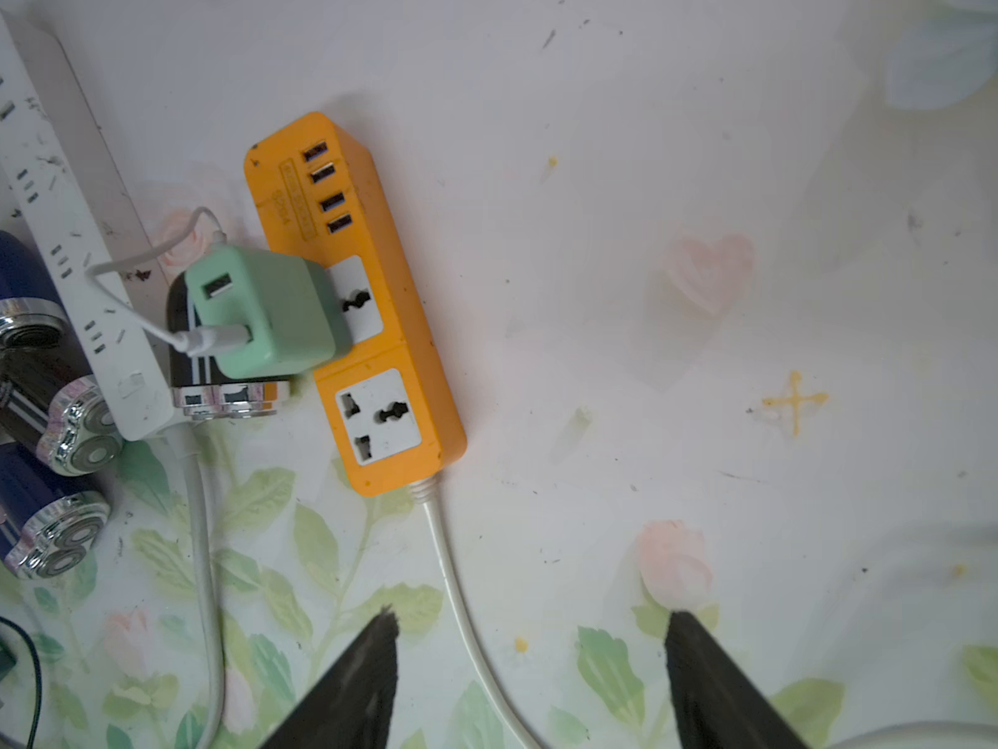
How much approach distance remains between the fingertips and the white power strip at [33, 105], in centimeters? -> approx. 19.4 centimeters
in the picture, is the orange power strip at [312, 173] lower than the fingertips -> no
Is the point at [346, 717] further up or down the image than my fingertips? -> down
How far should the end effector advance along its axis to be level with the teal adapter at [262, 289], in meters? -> approx. 0.084 meters
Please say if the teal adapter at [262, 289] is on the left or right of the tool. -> left
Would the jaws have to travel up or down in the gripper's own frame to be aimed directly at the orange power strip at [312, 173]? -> up
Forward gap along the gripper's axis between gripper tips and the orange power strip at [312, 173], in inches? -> approx. 5.8 inches
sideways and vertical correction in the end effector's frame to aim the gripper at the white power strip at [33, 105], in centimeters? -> 26.3 centimeters to the left, 11.5 centimeters up
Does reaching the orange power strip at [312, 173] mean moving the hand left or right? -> left
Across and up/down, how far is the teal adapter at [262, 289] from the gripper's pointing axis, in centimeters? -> 9.7 centimeters to the left, 5.1 centimeters up
